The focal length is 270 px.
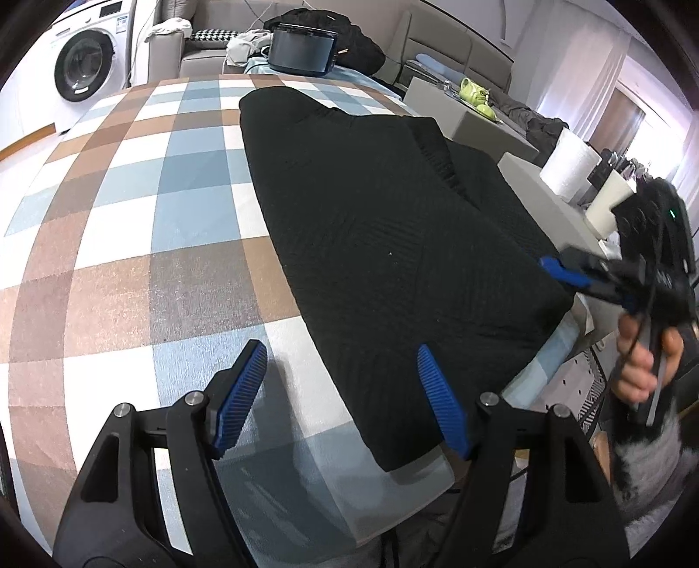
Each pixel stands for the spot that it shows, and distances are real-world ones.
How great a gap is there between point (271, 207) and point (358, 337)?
123mm

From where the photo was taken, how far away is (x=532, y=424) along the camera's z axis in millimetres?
61

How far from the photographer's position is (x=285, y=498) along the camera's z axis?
99 mm

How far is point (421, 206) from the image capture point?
0.797ft

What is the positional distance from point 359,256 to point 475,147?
869mm

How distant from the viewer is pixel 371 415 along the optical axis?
0.432ft

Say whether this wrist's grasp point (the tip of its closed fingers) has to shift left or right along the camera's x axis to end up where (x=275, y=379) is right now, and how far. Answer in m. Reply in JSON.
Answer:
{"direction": "left", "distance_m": 0.036}

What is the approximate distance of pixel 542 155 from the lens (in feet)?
4.444

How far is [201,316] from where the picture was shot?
0.149 metres

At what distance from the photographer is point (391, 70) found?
2.079 metres

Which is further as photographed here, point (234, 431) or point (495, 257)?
point (495, 257)

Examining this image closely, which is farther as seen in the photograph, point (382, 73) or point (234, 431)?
point (382, 73)

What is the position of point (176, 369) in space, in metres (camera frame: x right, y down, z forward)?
(-0.091, 0.053, 0.125)

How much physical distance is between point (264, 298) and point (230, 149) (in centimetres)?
20.0

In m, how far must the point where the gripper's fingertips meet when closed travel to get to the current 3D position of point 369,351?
0.031

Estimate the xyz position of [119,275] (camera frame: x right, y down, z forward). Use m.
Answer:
(-0.156, 0.000, 0.144)

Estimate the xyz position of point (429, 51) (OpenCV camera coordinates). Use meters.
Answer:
(0.911, -2.276, 1.945)

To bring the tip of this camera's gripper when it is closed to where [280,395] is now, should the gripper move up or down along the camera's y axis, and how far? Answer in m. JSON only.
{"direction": "down", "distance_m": 0.031}

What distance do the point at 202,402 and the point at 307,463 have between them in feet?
0.261

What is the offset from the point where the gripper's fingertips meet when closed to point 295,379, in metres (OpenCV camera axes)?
(-0.025, 0.024, 0.013)

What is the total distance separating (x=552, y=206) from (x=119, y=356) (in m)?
0.627

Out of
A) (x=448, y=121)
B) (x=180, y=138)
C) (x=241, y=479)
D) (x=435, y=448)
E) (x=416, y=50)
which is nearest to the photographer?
(x=241, y=479)

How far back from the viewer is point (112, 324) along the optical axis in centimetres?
12.3

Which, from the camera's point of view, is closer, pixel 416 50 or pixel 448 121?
pixel 448 121

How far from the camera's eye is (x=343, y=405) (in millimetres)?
141

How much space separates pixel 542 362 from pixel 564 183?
436 mm

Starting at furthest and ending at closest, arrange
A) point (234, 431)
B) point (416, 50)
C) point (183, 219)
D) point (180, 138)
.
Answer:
point (416, 50)
point (180, 138)
point (183, 219)
point (234, 431)
